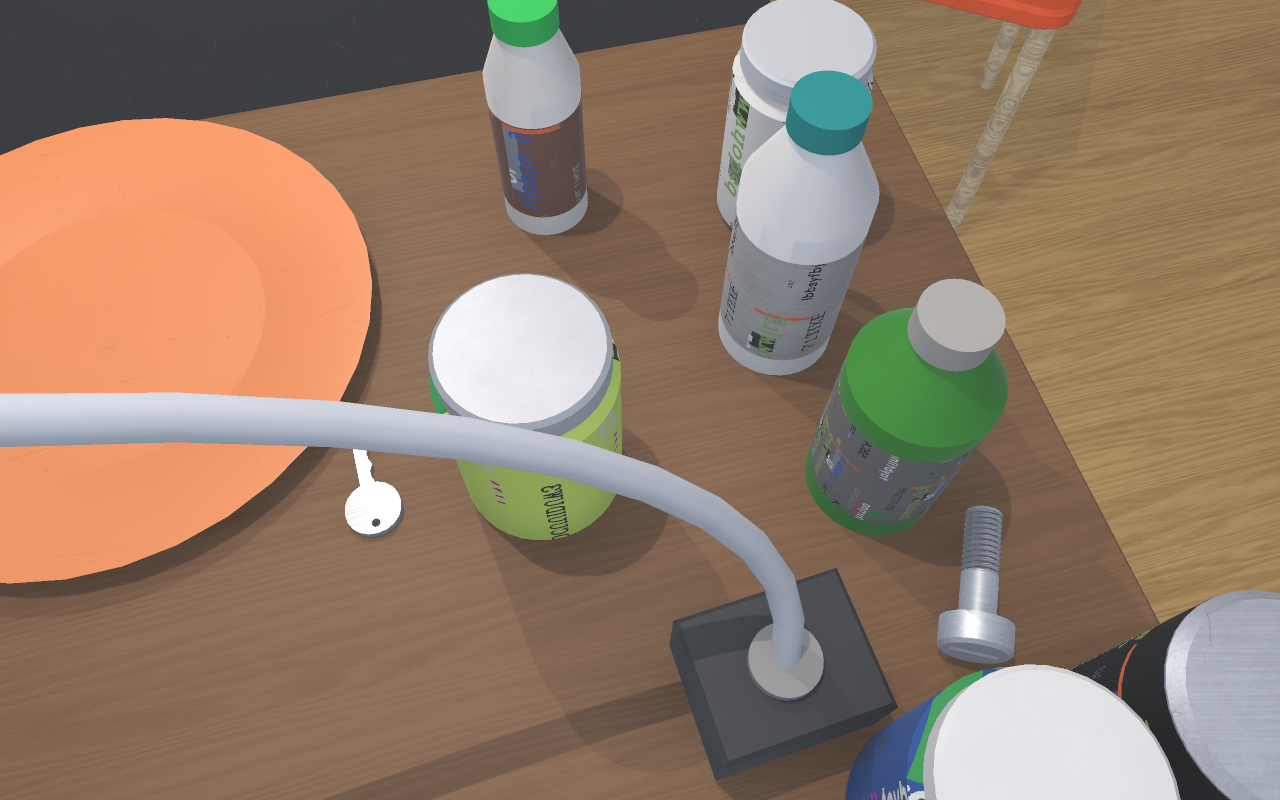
Give me the depth of the key at x=372, y=502.
A: 112 mm
B: 218 mm
C: 425 mm
Answer:
C
Compare the depth of the surface at x=1275, y=704 and the surface at x=20, y=409. Which is farther?
A: the surface at x=1275, y=704
B: the surface at x=20, y=409
Answer:
A
Depth estimate for the jar at x=534, y=383, please.
A: 330 mm
B: 190 mm
Answer:
A
What's the z-distance of the bottle at x=909, y=408 from the camera?
A: 336 mm
B: 198 mm
Answer:
A
Which of these is closer to the viewer: the surface at x=1107, y=114 or the surface at x=1043, y=5?
A: the surface at x=1107, y=114
B: the surface at x=1043, y=5
Answer:
B
For the log: distance between the jar at x=534, y=383 and the bottle at x=909, y=408?
A: 136 mm
B: 289 mm
Answer:
A
Is the surface at x=832, y=729 or the surface at x=1225, y=779 the nearer one?
A: the surface at x=832, y=729
B: the surface at x=1225, y=779
Answer:
B
How far does the camera sit from the surface at x=869, y=354?
A: 177 mm
B: 90 mm
C: 347 mm
D: 46 mm
Answer:
C
